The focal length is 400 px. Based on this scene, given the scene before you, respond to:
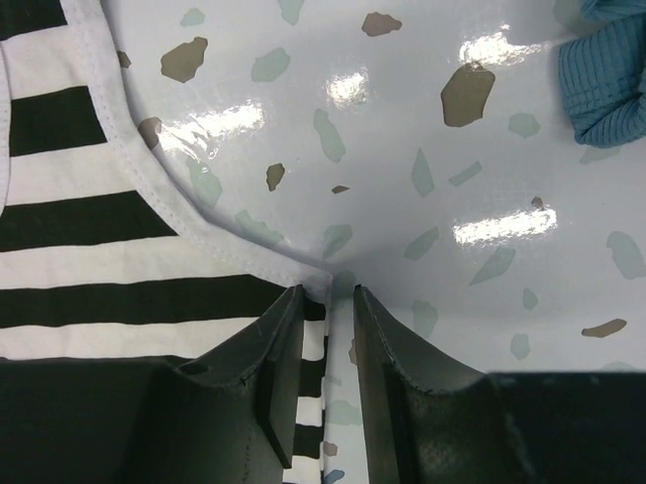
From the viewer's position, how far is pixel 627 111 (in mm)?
96

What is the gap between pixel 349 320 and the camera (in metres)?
0.16

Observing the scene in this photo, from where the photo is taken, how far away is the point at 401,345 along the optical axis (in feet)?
0.29

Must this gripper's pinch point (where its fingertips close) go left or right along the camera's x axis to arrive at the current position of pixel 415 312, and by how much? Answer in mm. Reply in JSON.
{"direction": "right", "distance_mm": 33}

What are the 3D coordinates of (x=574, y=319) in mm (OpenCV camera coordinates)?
(87, 25, 141)

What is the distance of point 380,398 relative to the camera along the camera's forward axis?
7.6 centimetres

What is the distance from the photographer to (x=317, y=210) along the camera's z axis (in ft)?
0.47

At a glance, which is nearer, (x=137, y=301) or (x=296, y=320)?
(x=296, y=320)

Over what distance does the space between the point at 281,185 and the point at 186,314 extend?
72 millimetres

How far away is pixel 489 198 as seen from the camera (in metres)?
0.13

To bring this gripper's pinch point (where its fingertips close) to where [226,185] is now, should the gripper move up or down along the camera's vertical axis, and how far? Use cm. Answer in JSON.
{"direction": "up", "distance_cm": 4.1}

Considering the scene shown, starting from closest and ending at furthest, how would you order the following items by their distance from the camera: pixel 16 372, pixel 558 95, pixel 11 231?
pixel 16 372 → pixel 558 95 → pixel 11 231

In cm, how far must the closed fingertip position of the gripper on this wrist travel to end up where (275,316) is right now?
4.3

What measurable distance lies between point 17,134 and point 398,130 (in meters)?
0.14

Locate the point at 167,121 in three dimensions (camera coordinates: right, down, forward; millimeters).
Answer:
(-58, -45, 139)

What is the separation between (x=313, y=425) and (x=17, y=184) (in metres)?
0.16

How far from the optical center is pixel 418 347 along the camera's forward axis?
87 millimetres

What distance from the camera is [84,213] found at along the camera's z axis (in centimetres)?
15.7

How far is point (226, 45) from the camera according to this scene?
4.96 inches

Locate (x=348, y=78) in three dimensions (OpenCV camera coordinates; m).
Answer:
(0.005, -0.053, 0.124)

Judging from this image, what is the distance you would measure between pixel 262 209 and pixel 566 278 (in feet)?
0.36

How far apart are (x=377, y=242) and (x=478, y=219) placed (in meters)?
0.04

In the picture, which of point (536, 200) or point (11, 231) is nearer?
point (536, 200)

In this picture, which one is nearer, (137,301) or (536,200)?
(536,200)

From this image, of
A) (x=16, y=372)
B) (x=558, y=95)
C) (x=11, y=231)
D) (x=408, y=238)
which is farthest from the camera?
(x=11, y=231)

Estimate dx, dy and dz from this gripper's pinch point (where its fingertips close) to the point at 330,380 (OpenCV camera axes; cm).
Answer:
(0.1, 3.9, 2.0)

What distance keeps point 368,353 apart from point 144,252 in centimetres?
10.9
